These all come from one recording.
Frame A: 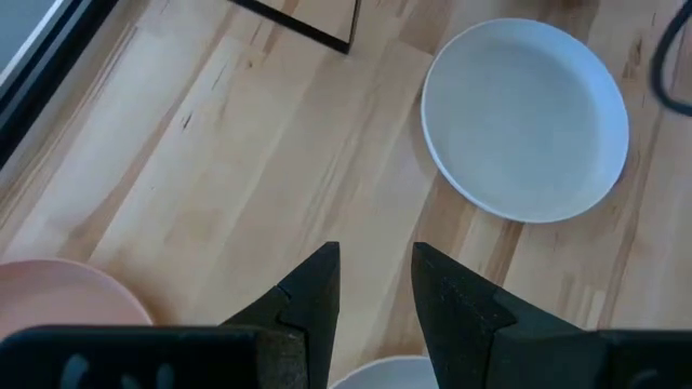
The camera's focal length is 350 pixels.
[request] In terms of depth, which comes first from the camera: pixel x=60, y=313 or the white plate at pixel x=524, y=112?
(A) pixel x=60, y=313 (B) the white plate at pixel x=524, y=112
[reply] (A)
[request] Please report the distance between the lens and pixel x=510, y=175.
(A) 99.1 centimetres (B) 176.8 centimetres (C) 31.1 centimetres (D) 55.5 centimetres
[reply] (C)
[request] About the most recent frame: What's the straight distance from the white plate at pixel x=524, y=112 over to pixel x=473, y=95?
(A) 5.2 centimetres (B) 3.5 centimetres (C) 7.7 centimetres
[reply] (A)
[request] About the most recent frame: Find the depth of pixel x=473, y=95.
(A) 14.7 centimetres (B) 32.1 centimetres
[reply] (B)
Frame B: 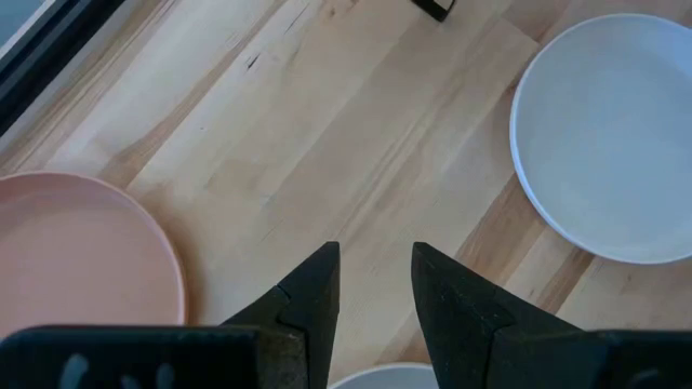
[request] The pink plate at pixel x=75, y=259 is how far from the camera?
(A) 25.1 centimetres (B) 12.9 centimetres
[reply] (A)
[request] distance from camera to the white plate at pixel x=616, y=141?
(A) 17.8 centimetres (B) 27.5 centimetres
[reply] (B)
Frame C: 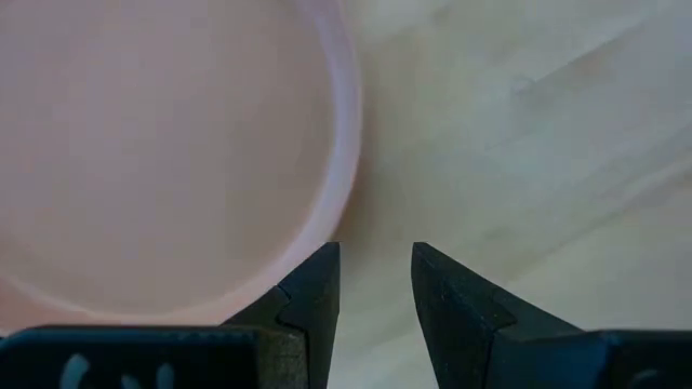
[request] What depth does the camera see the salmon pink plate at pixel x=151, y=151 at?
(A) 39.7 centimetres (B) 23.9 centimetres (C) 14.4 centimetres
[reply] (C)
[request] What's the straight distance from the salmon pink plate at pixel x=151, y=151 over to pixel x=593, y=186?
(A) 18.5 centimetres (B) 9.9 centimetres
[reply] (A)
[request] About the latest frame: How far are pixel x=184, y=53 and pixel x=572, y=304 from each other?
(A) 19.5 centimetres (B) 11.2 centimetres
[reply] (A)
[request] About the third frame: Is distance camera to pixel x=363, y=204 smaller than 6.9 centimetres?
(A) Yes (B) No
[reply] (B)
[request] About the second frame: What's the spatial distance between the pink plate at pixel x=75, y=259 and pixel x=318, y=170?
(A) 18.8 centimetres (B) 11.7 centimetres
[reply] (A)
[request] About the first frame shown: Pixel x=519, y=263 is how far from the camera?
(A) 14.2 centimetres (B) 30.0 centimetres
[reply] (B)
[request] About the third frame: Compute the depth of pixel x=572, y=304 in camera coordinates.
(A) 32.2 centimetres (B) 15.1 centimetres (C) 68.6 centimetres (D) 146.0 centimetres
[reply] (B)
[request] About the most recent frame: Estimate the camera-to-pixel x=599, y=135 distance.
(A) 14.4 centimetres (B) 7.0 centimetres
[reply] (A)
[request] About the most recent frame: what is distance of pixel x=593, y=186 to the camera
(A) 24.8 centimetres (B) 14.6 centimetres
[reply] (B)
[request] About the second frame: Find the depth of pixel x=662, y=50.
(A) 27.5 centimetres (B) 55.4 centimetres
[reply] (A)
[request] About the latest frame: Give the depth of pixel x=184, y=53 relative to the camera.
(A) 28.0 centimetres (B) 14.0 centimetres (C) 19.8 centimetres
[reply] (B)
